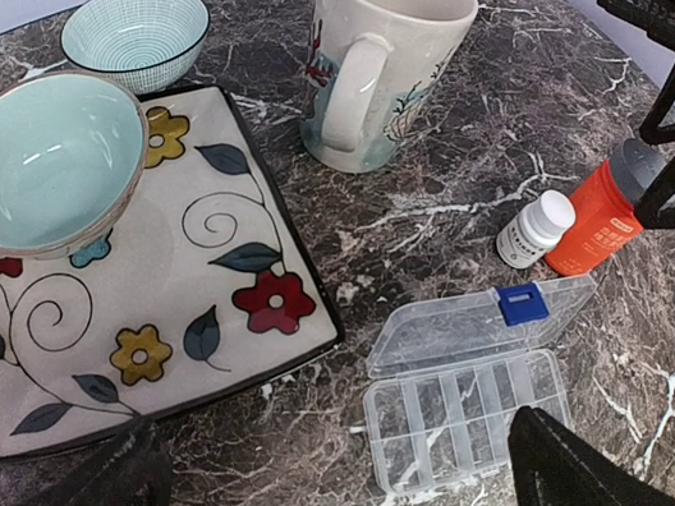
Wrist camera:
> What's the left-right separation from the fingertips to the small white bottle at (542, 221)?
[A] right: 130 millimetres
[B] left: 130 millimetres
[A]
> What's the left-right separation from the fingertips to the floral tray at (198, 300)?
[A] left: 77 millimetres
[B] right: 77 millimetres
[A]
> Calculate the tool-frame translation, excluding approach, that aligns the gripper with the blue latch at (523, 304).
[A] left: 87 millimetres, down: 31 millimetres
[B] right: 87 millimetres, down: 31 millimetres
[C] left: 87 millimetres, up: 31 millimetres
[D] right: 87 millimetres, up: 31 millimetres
[B]
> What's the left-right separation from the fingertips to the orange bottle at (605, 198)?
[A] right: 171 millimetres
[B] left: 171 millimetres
[A]
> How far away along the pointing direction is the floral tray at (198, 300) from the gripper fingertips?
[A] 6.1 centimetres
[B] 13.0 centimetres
[B]
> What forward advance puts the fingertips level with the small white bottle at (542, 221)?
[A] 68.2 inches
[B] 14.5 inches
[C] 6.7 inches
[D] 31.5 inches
[C]
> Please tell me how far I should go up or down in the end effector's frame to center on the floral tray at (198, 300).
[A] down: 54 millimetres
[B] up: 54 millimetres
[A]
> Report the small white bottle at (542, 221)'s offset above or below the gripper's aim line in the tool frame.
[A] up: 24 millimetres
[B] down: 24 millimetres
[B]
